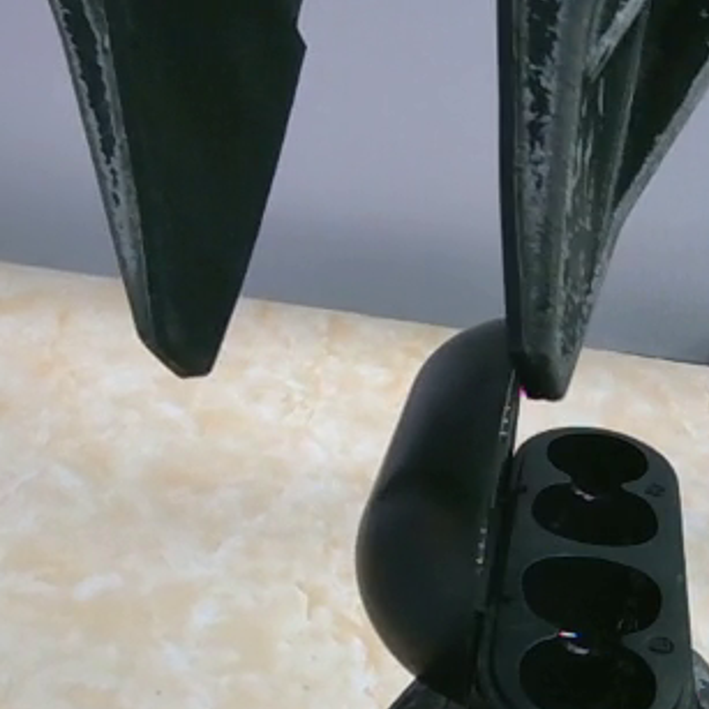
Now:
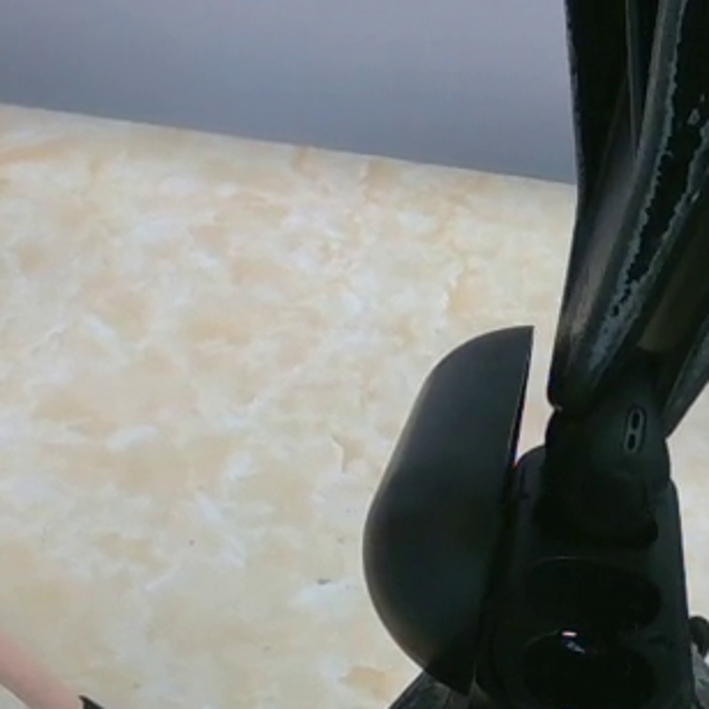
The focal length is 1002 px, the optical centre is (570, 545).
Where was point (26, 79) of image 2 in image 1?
out of view
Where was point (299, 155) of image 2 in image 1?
[261, 309]
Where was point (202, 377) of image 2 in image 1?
[168, 525]
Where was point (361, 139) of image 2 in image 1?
[320, 293]
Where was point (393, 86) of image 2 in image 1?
[352, 246]
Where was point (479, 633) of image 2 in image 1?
on the gripper
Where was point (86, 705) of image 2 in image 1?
out of view
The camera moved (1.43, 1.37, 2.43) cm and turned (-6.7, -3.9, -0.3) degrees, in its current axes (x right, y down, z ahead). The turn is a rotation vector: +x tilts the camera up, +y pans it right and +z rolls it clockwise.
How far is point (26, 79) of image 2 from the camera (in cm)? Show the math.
Match in image 1: out of view, so can't triangulate
Estimated depth ≈ 71.6 cm
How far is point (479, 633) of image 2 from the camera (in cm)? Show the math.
Match in image 1: it moves with the camera, so can't triangulate
Estimated depth ≈ 10.3 cm
